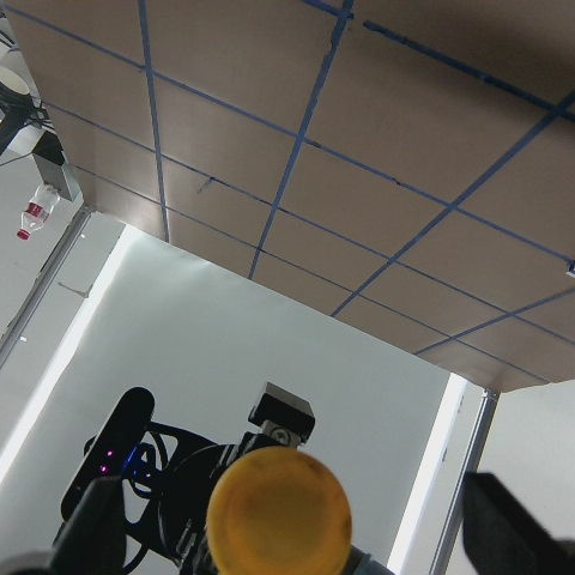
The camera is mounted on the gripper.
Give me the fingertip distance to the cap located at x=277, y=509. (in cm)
0.7
